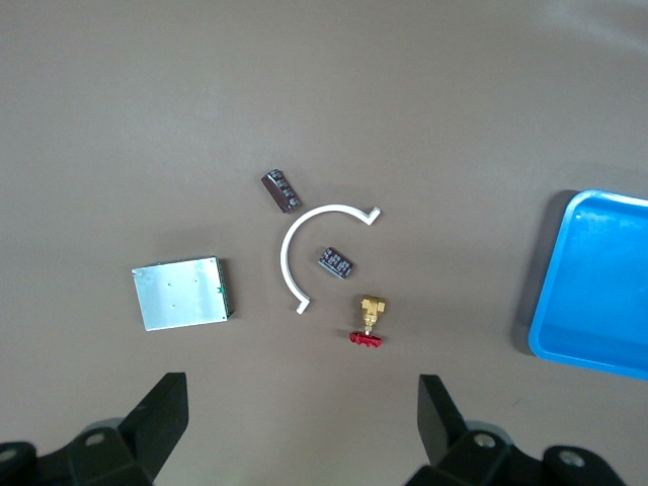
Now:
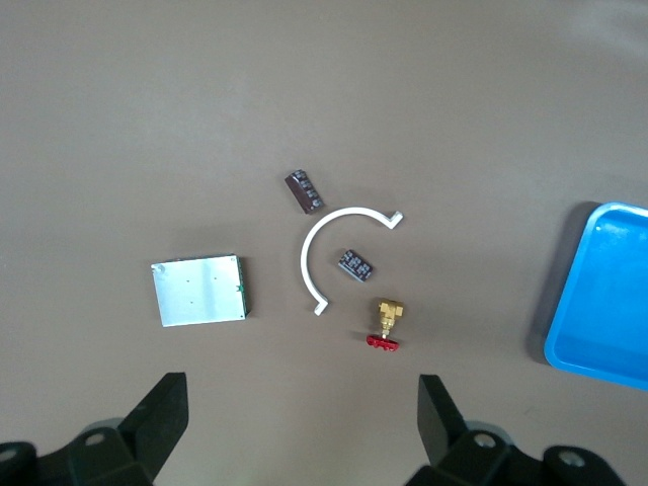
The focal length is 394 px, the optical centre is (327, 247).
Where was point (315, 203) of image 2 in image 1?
[292, 201]
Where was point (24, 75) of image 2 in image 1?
out of view
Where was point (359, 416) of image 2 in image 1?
[347, 414]
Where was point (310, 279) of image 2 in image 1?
[291, 279]
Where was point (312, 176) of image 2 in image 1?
[288, 175]
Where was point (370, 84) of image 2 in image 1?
[342, 81]
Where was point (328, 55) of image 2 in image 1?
[299, 53]
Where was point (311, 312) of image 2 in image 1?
[293, 311]
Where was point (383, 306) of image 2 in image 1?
[365, 302]
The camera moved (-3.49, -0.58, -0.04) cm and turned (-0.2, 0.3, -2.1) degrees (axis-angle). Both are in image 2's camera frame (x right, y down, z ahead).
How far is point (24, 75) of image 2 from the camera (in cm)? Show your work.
Match in image 1: out of view, so can't triangulate
Depth by eye ≈ 57.9 cm
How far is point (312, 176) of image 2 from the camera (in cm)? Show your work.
Match in image 1: (288, 175)
Lens distortion: small
With the camera's turn undone = (288, 175) rotated by (0.2, -0.3, 2.1) degrees = (289, 172)
Disparity in x = 289 - 312 = -23 px
Pixels from centre = 289 - 327 = -38 px
Depth = (focal length × move right - pixels from centre × move ahead) / disparity = (394 × (-3.49) - (-38) × (-0.04)) / (-23) = (-1375.06 - 1.52) / (-23) = -1376.58 / (-23) = 59.9 cm
